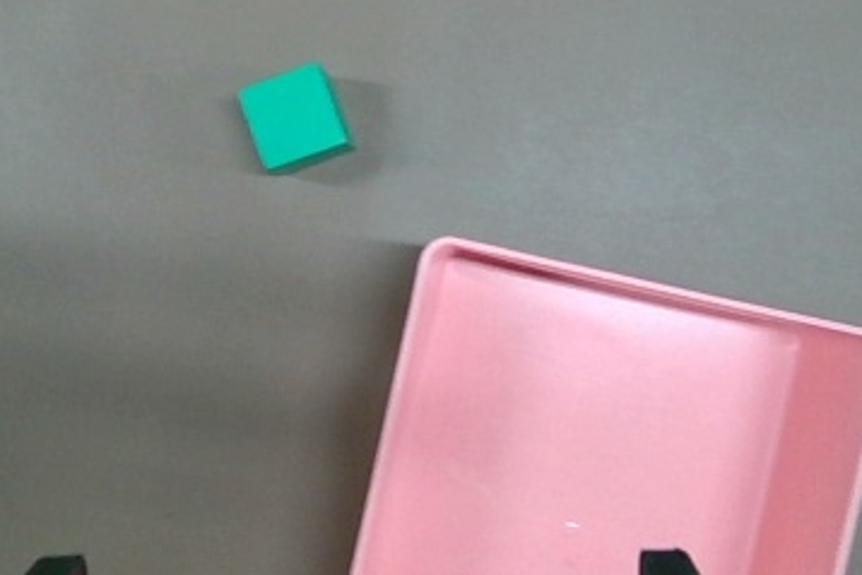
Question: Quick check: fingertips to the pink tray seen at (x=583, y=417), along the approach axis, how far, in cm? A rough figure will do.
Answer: 39 cm

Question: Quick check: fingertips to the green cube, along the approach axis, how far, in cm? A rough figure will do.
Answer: 37 cm

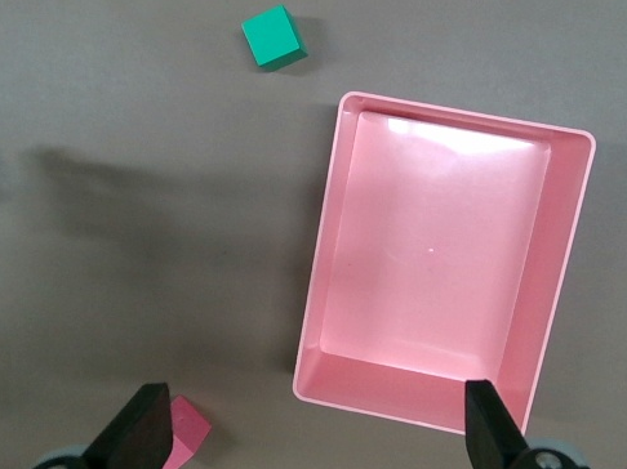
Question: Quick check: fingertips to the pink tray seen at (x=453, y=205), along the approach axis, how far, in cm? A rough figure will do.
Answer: 41 cm

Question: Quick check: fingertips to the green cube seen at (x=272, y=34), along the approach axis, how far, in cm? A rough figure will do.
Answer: 38 cm

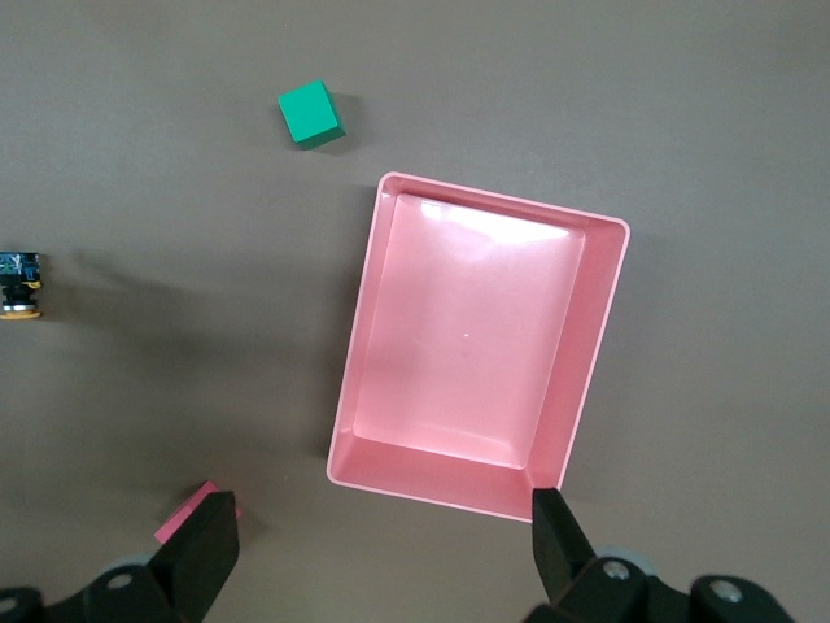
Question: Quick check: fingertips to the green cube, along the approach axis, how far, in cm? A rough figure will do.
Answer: 37 cm

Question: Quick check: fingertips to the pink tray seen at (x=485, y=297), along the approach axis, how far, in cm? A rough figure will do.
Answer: 42 cm

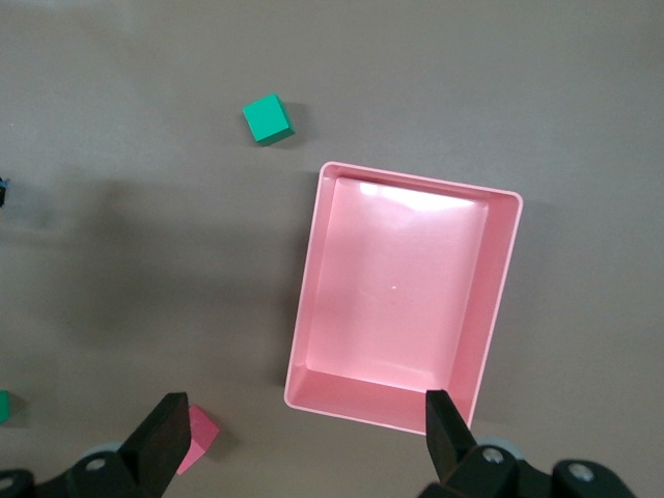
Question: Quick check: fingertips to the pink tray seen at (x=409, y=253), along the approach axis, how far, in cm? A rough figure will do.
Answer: 42 cm

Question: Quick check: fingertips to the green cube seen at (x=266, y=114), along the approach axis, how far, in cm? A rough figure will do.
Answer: 39 cm

